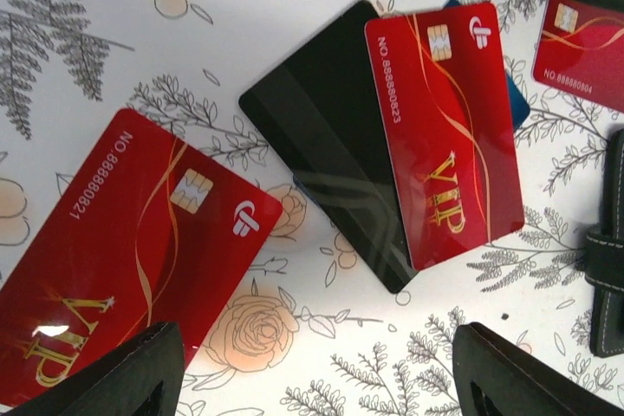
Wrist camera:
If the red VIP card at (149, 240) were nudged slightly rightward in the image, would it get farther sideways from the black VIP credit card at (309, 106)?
no
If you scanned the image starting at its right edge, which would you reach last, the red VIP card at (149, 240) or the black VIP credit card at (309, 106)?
the red VIP card
